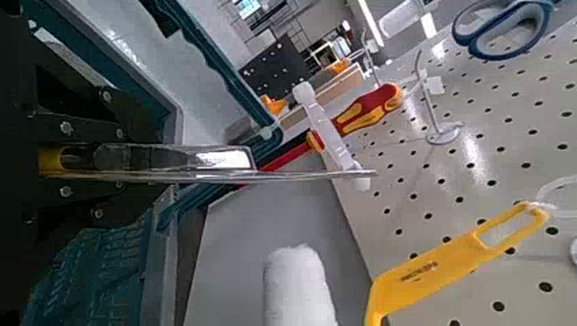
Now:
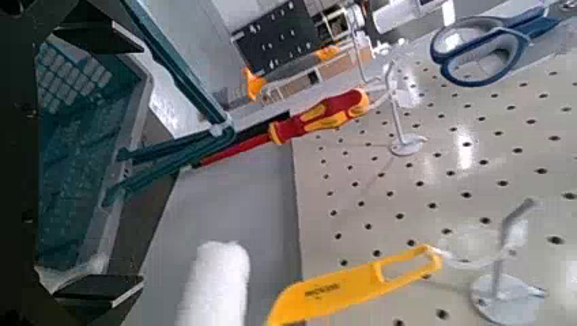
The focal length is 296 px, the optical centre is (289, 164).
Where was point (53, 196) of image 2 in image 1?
[102, 234]
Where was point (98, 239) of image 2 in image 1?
[162, 263]
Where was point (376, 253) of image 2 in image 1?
[445, 239]
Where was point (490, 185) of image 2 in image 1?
[548, 151]
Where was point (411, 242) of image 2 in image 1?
[482, 221]
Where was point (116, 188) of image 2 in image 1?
[169, 210]
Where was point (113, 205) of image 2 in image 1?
[169, 228]
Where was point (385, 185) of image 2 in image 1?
[433, 174]
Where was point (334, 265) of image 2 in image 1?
[402, 260]
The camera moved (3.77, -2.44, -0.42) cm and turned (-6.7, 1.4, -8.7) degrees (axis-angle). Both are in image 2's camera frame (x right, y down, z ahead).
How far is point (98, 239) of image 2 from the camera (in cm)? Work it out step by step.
In image 1: (162, 263)
Lens distortion: small
With the camera's turn undone = (162, 263) rotated by (6.7, -1.4, 8.7) degrees = (146, 207)
Parallax in x = 146 - 98 = 48 px
Pixels from centre = 146 - 289 = -143 px
Depth = (focal length × move right - pixels from centre × move ahead) / parallax = (296 × 3.77 - (-143) × (-0.42)) / 48 = (1115.92 - 60.06) / 48 = 1055.86 / 48 = 22.0 cm
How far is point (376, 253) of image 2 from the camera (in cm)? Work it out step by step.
In image 1: (445, 239)
Lens distortion: small
With the camera's turn undone = (445, 239) rotated by (6.7, -1.4, 8.7) degrees = (422, 224)
Parallax in x = 422 - 376 = 46 px
Pixels from centre = 422 - 289 = 133 px
Depth = (focal length × move right - pixels from centre × move ahead) / parallax = (296 × 3.77 - 133 × (-0.42)) / 46 = (1115.92 - (-55.86)) / 46 = 1171.78 / 46 = 25.5 cm
